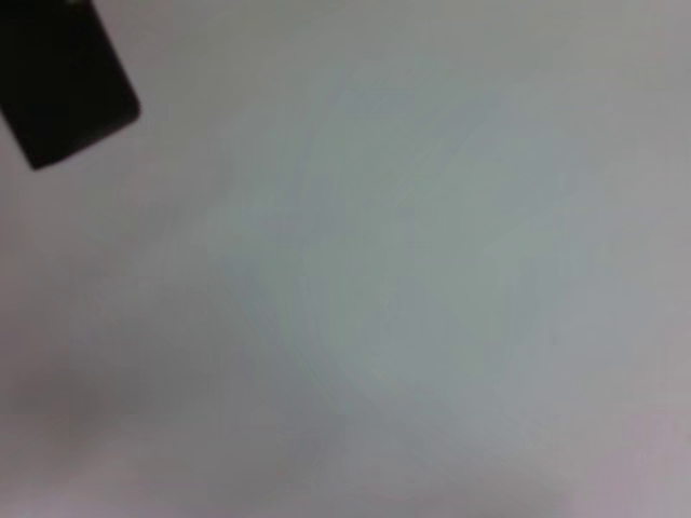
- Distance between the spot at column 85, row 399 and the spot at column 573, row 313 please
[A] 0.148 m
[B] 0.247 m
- A
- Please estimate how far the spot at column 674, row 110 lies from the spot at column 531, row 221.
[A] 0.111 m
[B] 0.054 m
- B
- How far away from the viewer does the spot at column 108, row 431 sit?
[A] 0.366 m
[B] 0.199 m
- B
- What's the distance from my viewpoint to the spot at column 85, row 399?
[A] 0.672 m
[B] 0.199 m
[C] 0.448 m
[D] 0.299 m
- B
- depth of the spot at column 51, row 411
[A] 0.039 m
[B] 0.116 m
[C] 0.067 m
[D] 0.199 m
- D
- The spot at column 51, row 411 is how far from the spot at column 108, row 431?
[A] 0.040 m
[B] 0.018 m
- B
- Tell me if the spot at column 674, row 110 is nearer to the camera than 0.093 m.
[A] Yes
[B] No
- B
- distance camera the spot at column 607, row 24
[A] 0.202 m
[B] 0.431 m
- A
